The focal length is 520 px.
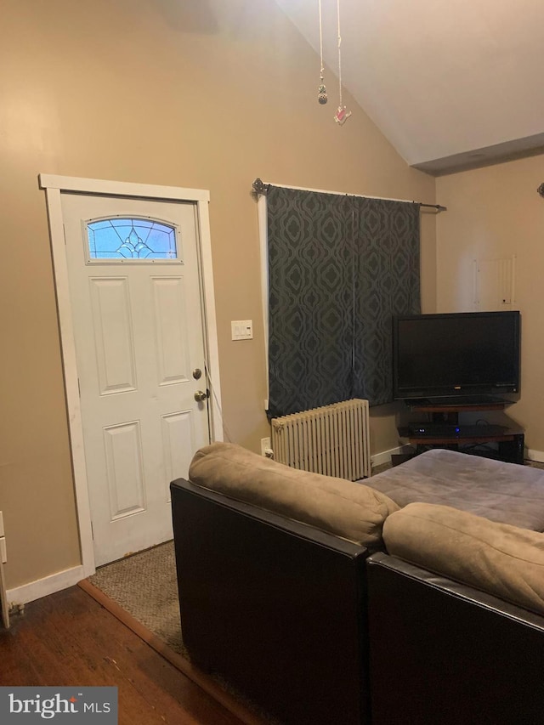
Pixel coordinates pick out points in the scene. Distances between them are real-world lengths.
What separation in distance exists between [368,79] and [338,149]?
53cm

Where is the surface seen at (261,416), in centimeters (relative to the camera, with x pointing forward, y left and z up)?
(358, 7, -37)

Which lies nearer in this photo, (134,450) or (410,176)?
(134,450)

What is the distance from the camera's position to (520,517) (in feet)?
7.24

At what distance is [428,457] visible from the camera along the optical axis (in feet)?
9.80

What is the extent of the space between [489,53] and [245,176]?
173cm

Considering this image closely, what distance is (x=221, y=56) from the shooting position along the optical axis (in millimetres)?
3186

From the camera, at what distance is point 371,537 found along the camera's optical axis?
1.44m

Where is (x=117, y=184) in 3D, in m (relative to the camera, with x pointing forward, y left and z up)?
(2.80, 0.83, 0.95)

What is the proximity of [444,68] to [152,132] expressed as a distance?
205 cm

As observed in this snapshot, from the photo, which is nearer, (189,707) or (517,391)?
(189,707)

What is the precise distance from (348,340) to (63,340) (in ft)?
7.09

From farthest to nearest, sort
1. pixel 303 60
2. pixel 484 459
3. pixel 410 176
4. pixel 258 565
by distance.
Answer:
pixel 410 176 → pixel 303 60 → pixel 484 459 → pixel 258 565

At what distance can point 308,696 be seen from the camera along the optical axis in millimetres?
1576

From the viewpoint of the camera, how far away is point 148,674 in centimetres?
205

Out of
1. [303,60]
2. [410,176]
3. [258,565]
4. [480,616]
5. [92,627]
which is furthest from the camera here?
[410,176]

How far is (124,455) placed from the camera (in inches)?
117

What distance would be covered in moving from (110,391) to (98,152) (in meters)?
1.27

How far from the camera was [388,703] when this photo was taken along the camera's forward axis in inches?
54.1

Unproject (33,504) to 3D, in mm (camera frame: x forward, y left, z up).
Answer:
(2619, 1199, -714)

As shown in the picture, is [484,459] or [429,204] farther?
[429,204]

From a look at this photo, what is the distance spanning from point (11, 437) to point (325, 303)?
2.27 meters

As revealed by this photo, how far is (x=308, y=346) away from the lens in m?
3.76
